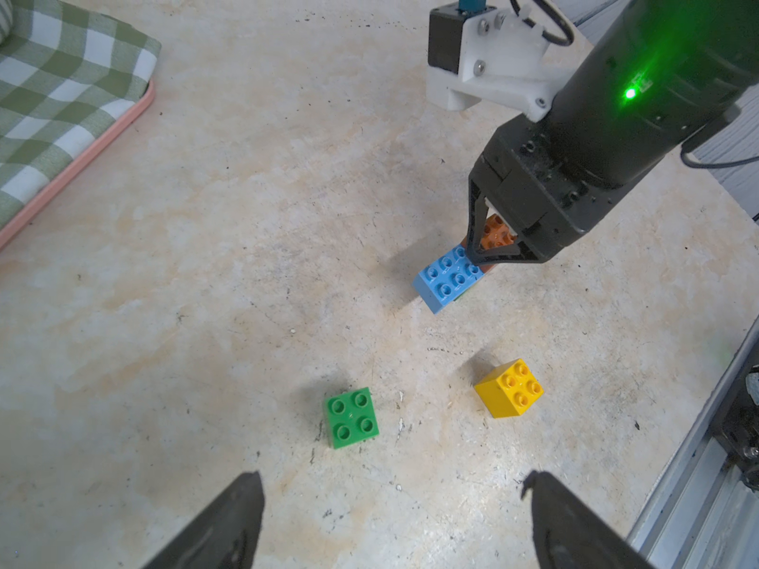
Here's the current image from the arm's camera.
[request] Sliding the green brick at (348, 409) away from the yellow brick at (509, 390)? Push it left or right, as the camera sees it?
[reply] left
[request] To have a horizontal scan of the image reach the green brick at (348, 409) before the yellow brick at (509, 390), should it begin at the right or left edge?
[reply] left
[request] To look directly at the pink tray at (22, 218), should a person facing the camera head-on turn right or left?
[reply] right
